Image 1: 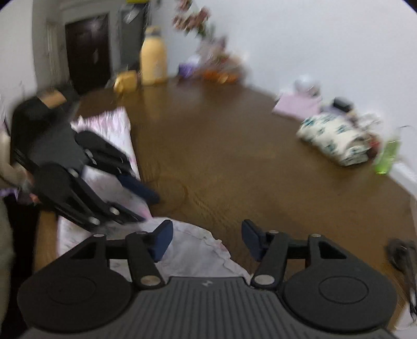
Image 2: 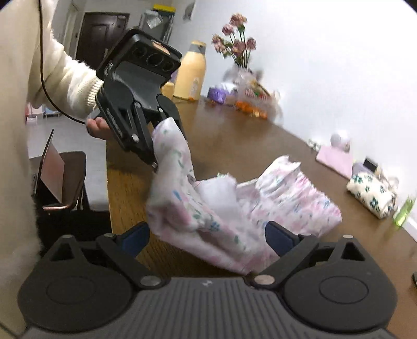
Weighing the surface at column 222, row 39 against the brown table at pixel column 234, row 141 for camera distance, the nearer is the brown table at pixel column 234, row 141.
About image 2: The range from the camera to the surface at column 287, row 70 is 85.8 cm.
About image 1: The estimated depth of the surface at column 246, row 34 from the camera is 75.2 cm.
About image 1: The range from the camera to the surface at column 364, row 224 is 21.7 cm.
